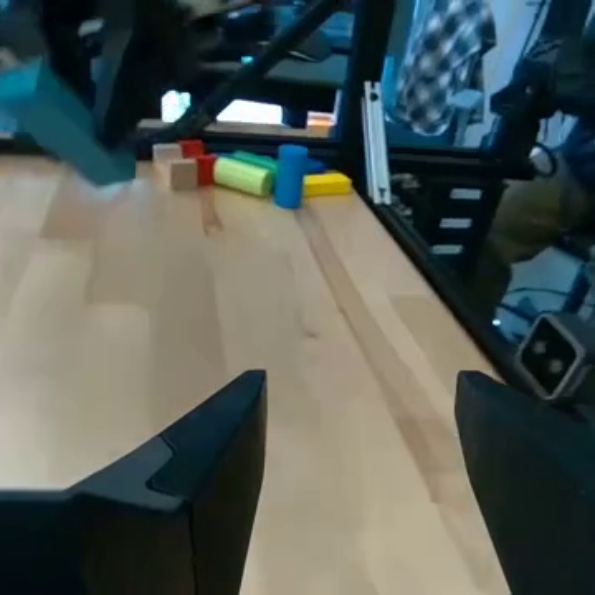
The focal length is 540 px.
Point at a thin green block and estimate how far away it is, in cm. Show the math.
Location: (240, 176)
Endpoints: (215, 168), (271, 185)
Size in pixels = sqrt((271 - 215)**2 + (185 - 168)**2) = 59 px
Actual size ~ 6.5 cm
Distance from the camera = focal length * actual size / size in pixels = 540 * 6.5 / 59 = 59.5 cm
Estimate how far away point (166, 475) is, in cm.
6.3
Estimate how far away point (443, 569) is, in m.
0.240
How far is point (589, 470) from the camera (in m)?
0.065
